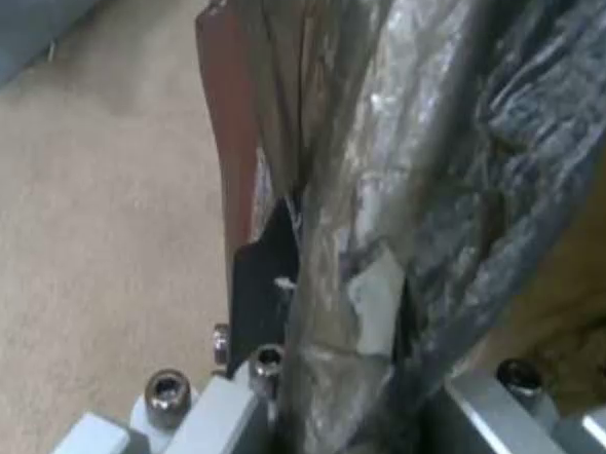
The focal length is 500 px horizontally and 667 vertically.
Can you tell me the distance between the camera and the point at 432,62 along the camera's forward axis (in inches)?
3.26

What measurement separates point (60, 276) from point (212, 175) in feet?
0.576

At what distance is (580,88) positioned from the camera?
8.4 centimetres

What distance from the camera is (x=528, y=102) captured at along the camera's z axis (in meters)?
0.084

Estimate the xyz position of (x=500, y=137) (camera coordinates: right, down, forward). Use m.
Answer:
(0.031, -0.011, 0.084)

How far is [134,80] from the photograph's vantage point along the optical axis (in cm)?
58.1

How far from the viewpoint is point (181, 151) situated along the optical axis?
1.779ft

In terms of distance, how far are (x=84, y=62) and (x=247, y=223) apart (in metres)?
0.522

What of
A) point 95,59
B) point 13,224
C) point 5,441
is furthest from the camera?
point 95,59

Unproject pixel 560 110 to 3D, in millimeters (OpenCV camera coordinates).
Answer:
(39, -13, 83)

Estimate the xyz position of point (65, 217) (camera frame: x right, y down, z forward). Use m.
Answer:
(-0.233, -0.007, 0.473)

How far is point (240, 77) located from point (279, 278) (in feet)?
0.129

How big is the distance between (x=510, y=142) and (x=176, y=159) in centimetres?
48.5

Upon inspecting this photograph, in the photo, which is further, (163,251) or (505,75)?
(163,251)

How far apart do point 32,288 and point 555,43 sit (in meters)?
0.451

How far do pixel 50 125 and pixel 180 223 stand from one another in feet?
0.561

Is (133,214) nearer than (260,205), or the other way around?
(260,205)

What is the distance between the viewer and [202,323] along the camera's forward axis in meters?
0.457

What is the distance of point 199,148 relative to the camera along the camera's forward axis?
0.551 metres

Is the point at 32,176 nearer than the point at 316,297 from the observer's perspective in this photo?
No

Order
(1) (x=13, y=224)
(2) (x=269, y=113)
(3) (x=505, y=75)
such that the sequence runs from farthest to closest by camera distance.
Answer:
1. (1) (x=13, y=224)
2. (2) (x=269, y=113)
3. (3) (x=505, y=75)

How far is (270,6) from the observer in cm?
10.7

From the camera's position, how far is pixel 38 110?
529 millimetres
